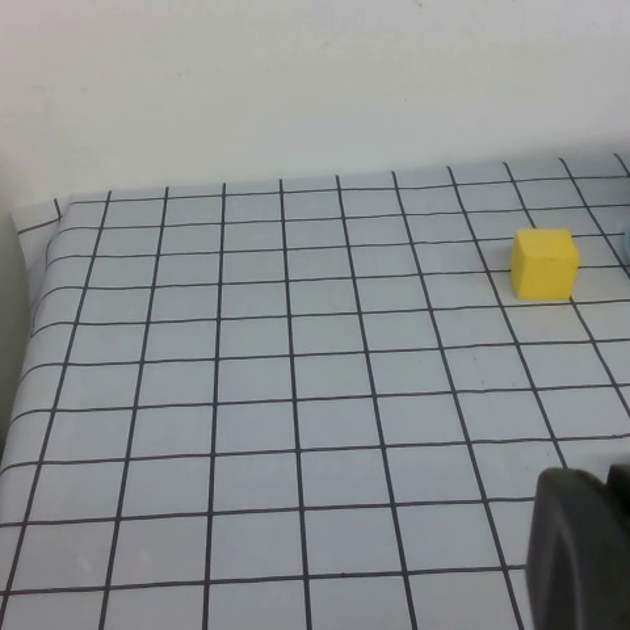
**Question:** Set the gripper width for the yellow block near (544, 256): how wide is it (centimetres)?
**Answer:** 4.7 cm

